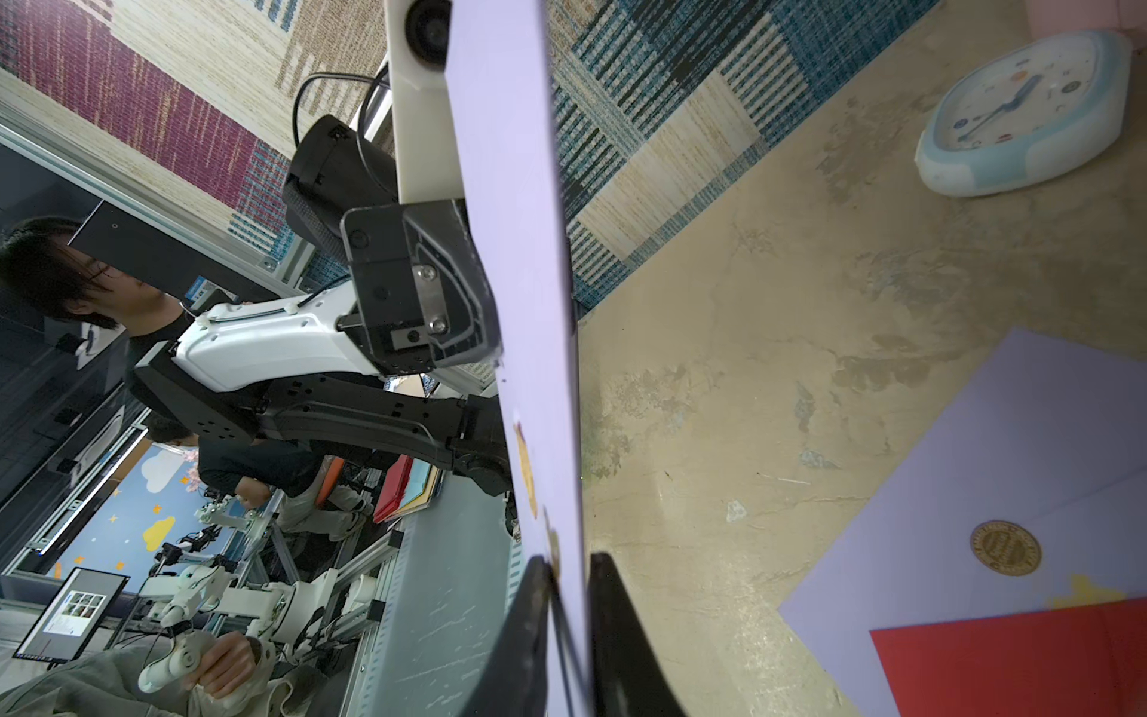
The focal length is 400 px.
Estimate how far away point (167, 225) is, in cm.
60.5
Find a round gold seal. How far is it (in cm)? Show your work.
Position in the image: (1005, 546)
Edges: (994, 571), (1017, 525)
Size in the image = √((1017 − 994)² + (571 − 525)²) = 51 px
Actual size ≈ 2.5 cm
Depth = focal length × actual size ÷ size in the image = 400 × 2.5 ÷ 51 = 19.6 cm
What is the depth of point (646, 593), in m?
0.353
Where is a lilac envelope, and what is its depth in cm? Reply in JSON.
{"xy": [1033, 452], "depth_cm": 21.5}
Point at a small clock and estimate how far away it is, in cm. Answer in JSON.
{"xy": [1029, 118], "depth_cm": 26.0}
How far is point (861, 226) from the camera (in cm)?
35.7
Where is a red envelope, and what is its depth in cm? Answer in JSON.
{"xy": [1009, 655], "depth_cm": 19.1}
